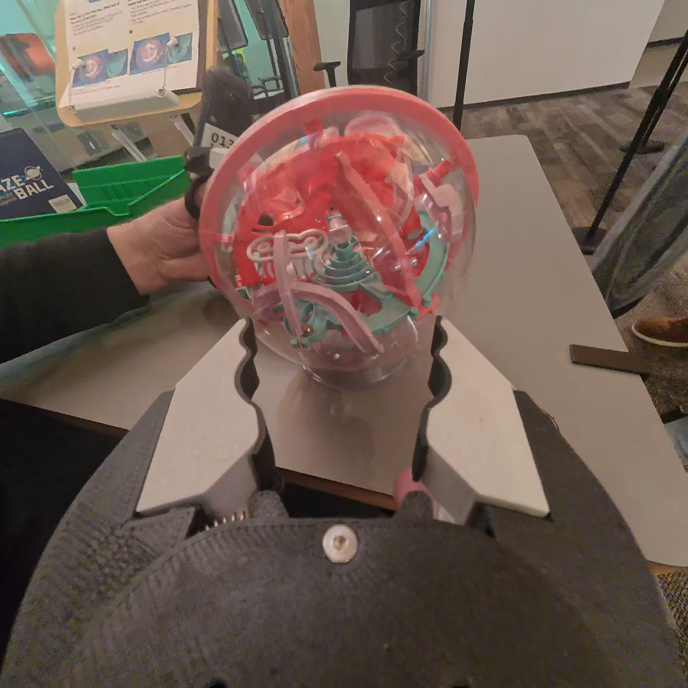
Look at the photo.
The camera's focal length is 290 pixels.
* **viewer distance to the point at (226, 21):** 1.936 m
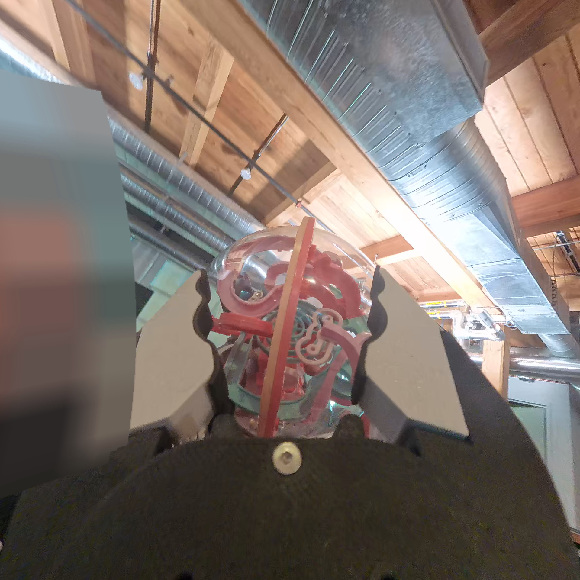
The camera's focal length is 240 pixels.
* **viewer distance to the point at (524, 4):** 1.182 m
